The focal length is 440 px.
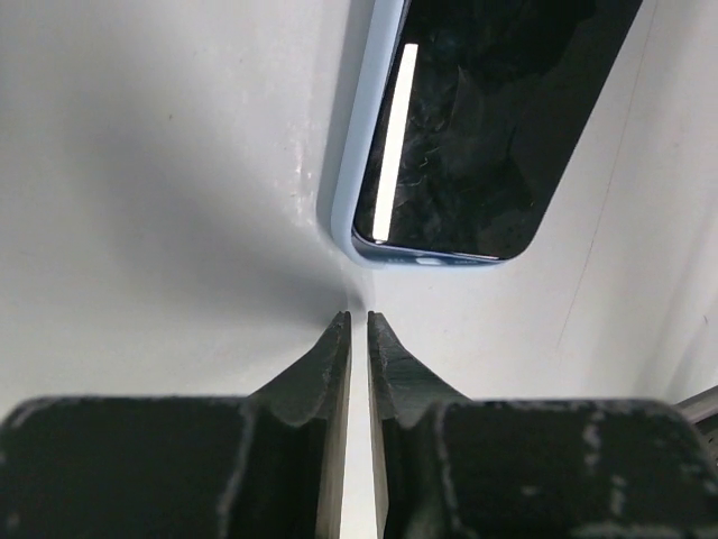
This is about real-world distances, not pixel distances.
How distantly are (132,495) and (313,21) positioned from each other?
0.110 meters

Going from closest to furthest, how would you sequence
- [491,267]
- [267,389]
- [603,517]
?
[603,517], [267,389], [491,267]

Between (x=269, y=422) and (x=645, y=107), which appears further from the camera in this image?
(x=645, y=107)

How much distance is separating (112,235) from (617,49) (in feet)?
0.515

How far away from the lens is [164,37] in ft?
0.315

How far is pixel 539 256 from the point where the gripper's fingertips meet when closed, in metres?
0.089

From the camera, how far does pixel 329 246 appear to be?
0.451ft

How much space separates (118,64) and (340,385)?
85 millimetres

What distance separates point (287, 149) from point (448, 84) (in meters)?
0.047

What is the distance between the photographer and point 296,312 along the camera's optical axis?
0.142 metres

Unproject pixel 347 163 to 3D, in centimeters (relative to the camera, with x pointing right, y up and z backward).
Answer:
(-0.4, 3.1, -12.4)

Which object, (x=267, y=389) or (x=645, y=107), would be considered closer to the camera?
(x=267, y=389)

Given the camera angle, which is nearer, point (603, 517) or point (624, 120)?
point (603, 517)

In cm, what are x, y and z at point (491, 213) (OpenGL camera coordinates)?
(4.3, 2.0, -14.5)

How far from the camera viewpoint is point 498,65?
123 millimetres

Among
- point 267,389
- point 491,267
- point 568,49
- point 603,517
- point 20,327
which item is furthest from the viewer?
point 491,267

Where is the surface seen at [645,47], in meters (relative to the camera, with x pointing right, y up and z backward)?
(0.107, 0.085, -0.164)

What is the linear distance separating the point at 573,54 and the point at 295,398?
0.127 meters

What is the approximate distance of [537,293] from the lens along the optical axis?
0.196 m

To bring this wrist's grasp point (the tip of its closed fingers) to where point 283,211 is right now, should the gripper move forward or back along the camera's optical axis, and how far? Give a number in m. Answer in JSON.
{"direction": "back", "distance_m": 0.024}

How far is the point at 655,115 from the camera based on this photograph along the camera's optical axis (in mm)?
182

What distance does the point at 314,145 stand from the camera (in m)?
0.122

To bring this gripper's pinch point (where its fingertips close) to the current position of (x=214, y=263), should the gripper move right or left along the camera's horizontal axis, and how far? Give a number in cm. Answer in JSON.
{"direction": "left", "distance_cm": 4.0}

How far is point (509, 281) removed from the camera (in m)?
0.184

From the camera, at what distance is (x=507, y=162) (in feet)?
0.455

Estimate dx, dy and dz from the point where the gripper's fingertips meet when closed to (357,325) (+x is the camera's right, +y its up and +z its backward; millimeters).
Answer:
(0, -1, -6)
